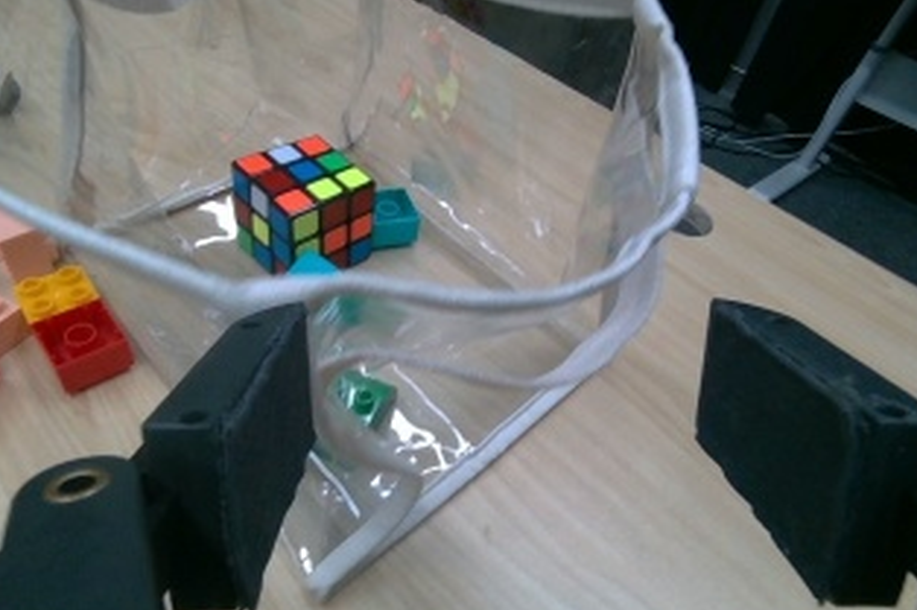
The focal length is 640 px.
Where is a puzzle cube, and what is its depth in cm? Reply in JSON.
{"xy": [305, 194], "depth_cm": 32.6}
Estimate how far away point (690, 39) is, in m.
2.166
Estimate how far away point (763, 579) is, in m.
0.282
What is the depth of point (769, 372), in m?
0.080
